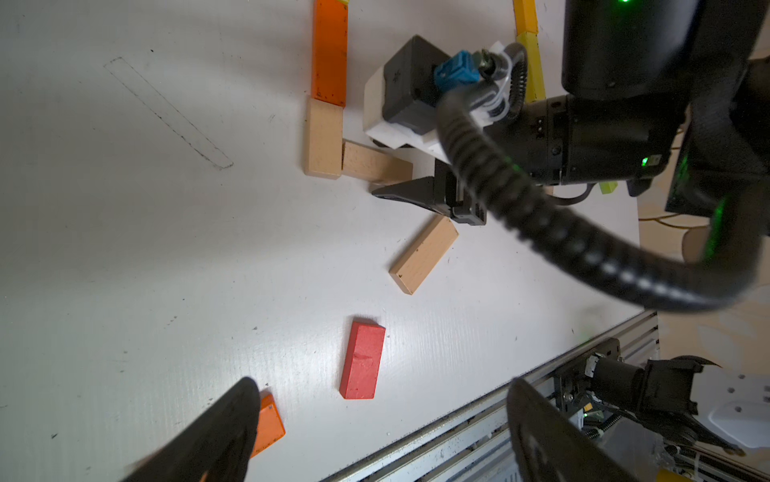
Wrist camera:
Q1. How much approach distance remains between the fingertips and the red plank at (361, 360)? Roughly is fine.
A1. Looks like 11 centimetres.

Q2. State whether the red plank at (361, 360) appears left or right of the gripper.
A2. The answer is left.

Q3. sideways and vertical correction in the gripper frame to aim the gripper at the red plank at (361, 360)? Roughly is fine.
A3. You'd move 2 centimetres left and 11 centimetres down.

